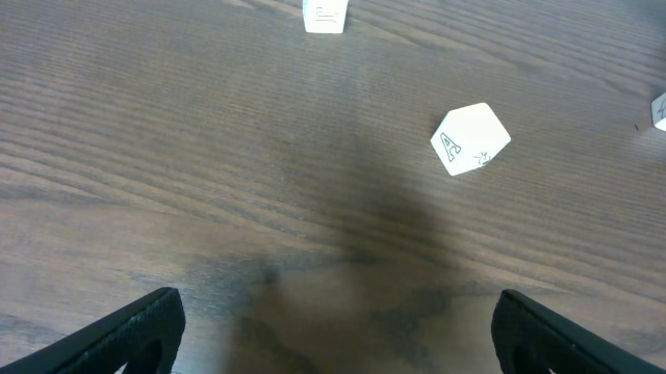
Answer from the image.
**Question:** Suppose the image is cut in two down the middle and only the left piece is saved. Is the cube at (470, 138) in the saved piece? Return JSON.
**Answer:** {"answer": "no"}

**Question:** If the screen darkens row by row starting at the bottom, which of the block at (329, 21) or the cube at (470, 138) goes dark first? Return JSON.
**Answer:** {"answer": "the cube"}

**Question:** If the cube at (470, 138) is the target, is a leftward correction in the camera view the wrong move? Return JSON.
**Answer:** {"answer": "yes"}

